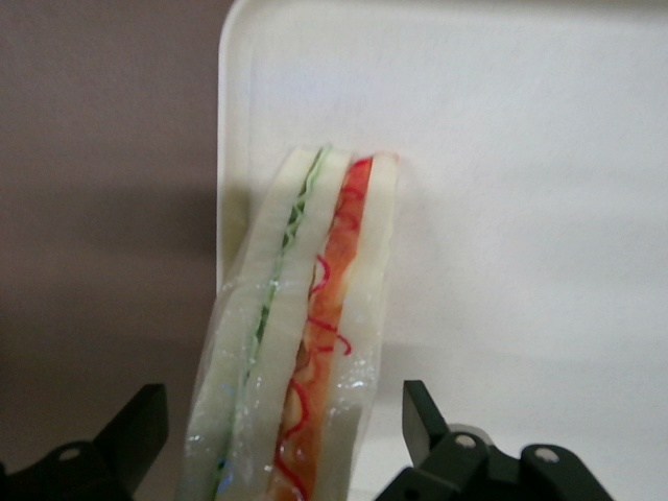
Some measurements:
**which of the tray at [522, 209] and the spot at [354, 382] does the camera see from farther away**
The tray at [522, 209]

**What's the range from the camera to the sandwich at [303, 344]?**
Approximately 133 mm

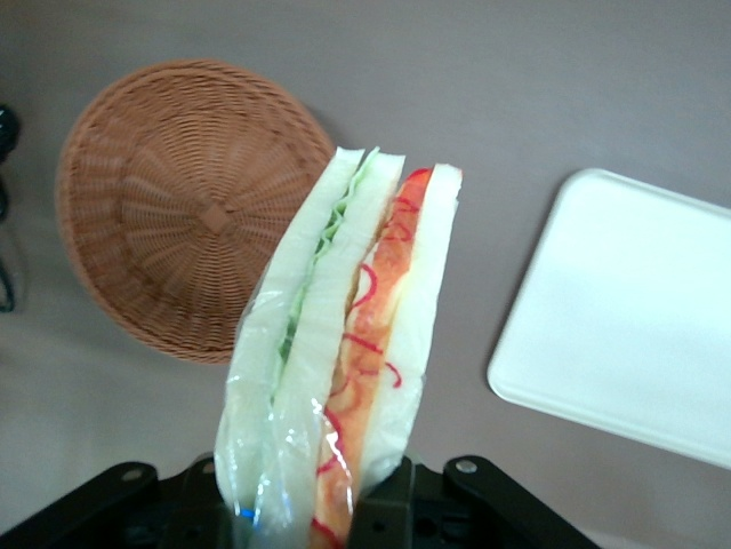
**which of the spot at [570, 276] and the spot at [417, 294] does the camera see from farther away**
The spot at [570, 276]

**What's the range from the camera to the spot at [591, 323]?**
Approximately 482 mm

